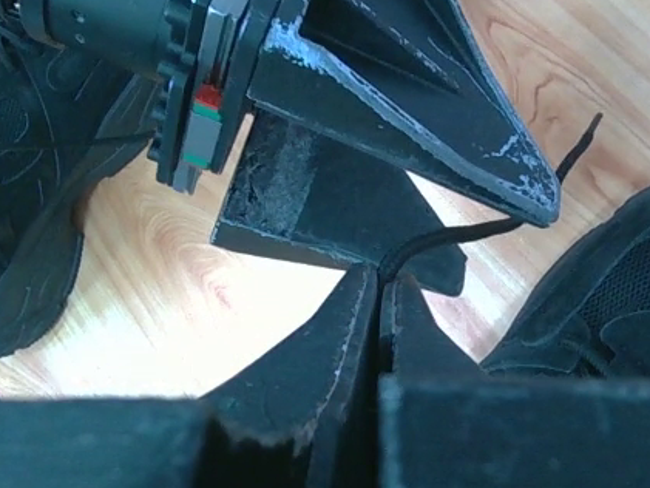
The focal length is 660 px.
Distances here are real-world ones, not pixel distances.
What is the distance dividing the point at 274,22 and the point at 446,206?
0.636ft

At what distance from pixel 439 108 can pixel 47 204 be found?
0.288 m

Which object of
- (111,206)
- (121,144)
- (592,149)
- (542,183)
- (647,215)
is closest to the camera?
(542,183)

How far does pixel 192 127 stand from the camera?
6.32 inches

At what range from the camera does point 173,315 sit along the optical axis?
39.2 centimetres

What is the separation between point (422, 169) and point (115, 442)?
0.409 ft

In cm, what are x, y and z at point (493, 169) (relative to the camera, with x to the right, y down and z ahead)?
(4.1, -1.8, 15.4)

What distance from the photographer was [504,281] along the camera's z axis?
0.983 ft

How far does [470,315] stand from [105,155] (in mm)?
224

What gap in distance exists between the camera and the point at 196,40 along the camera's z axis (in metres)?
0.145

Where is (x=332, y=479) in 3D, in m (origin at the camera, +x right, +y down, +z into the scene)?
(0.001, 0.022, 0.065)

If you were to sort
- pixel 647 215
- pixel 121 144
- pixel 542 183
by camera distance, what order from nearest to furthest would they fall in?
pixel 542 183 → pixel 647 215 → pixel 121 144

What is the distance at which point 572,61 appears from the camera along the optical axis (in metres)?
0.286

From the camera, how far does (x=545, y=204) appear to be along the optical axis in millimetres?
157

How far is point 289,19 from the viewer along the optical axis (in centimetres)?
13.5

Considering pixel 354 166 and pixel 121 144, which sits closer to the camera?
pixel 354 166

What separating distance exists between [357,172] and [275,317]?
168mm

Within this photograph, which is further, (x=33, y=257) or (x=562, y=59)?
(x=33, y=257)

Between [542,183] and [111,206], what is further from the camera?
[111,206]

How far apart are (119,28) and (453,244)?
11.4 cm

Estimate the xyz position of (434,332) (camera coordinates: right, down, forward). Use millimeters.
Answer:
(17, 14, 101)

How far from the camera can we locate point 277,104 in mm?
145

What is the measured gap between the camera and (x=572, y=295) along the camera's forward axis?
227 mm
